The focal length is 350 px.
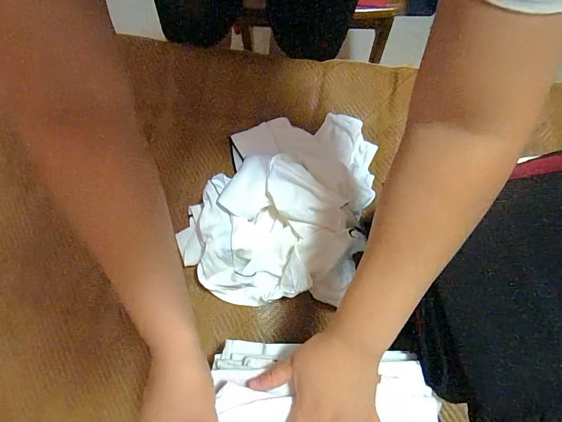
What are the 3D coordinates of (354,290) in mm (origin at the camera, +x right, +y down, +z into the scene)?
(69, 74, 327)

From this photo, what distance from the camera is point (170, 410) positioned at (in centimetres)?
28.2

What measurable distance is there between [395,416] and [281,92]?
1.780 ft

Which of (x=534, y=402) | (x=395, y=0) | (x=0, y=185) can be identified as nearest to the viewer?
(x=534, y=402)

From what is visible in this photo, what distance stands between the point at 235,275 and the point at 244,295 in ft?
0.154

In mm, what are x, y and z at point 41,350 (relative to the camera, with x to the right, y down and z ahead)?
(-364, 212, 531)

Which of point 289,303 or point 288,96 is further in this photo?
point 288,96

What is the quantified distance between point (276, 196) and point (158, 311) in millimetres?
260

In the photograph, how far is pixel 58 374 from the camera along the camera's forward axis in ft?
1.713

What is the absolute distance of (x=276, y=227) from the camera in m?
0.546

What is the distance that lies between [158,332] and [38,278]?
1.347ft

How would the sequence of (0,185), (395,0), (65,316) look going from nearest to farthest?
(65,316), (0,185), (395,0)

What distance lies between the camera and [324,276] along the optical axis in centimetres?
50.4

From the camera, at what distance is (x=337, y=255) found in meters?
0.507

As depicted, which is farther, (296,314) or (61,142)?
(61,142)

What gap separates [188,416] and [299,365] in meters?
0.114

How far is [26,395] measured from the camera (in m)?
0.507

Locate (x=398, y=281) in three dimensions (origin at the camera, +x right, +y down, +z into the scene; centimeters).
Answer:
(10.1, 6.0, 30.0)

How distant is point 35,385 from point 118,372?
12.4 cm

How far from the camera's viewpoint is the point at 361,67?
663mm

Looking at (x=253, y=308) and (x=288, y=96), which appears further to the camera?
(x=288, y=96)

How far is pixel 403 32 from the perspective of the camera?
934mm

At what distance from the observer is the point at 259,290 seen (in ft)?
1.780
